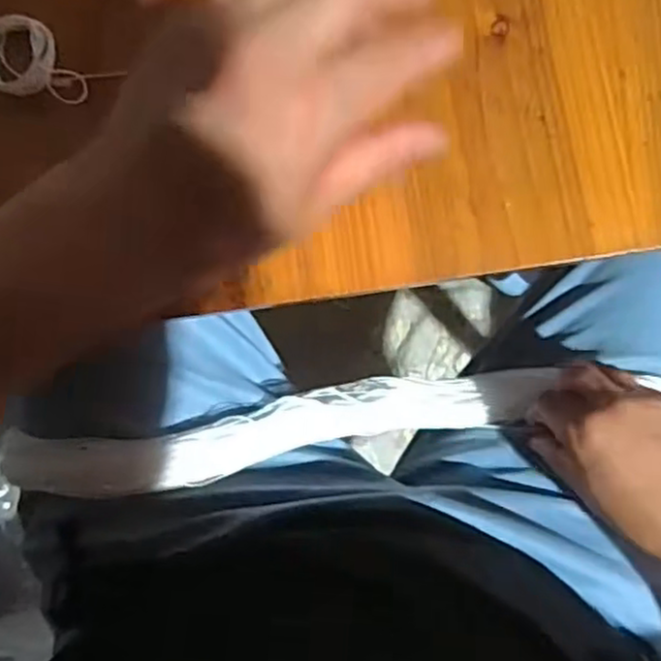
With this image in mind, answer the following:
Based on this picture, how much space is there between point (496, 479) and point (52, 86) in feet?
1.168

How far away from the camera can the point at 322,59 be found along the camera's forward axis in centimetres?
20.7

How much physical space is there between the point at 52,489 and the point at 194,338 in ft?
0.375

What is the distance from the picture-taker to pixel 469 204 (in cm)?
31.6

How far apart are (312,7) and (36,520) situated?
35.9 cm

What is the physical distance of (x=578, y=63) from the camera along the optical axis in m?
0.313

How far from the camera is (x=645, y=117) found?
1.018ft

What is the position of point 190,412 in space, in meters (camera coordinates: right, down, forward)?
(-0.085, 0.049, 0.432)

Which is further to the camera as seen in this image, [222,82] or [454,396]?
[454,396]

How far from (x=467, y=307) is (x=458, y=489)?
596 millimetres

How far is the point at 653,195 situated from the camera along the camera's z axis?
0.310 meters

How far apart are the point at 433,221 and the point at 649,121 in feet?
0.345

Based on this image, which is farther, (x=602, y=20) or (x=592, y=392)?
(x=592, y=392)

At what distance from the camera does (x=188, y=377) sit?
419 mm

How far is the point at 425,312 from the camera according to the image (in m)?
1.034

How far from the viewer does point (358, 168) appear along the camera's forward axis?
24.0 cm

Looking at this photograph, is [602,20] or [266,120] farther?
[602,20]

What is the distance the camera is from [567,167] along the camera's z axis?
1.027 feet

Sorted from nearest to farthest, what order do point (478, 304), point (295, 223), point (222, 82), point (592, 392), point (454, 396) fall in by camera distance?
point (222, 82) → point (295, 223) → point (592, 392) → point (454, 396) → point (478, 304)

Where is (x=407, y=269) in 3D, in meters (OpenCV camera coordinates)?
(0.034, -0.027, 0.316)

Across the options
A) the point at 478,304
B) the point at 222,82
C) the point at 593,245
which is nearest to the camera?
the point at 222,82

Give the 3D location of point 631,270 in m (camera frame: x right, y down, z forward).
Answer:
(0.216, -0.043, 0.508)

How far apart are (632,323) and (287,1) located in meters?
0.377
